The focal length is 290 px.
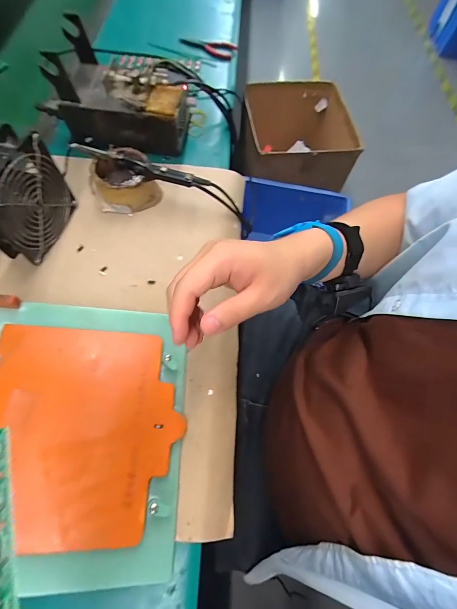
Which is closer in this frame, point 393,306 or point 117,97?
point 393,306

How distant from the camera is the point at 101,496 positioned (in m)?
0.27

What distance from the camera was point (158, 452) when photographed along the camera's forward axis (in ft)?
0.95

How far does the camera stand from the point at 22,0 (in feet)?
2.73

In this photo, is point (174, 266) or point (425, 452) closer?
point (425, 452)

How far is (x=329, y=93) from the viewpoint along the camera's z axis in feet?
4.03

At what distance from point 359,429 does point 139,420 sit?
21.7 cm

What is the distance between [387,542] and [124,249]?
0.41m

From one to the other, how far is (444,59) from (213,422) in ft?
9.23

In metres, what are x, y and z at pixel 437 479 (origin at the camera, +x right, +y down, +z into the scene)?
(0.140, 0.118, 0.194)

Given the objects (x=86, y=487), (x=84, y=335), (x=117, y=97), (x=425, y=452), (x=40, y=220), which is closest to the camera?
(x=425, y=452)

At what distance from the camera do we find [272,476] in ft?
1.34

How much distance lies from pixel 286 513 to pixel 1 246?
504mm

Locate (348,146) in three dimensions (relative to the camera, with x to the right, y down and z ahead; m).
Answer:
(0.520, -0.687, 1.250)

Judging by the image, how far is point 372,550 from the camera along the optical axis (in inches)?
8.72

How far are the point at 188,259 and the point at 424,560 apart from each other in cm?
36.8

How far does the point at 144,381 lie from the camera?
315 millimetres

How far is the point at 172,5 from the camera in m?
0.82

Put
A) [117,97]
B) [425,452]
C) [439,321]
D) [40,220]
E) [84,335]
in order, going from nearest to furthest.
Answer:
[425,452], [439,321], [84,335], [40,220], [117,97]

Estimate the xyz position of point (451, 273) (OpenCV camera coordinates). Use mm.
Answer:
(184, -26, 238)

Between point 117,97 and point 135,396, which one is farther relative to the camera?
point 117,97

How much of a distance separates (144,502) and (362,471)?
203 mm

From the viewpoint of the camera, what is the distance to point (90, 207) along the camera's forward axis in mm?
431
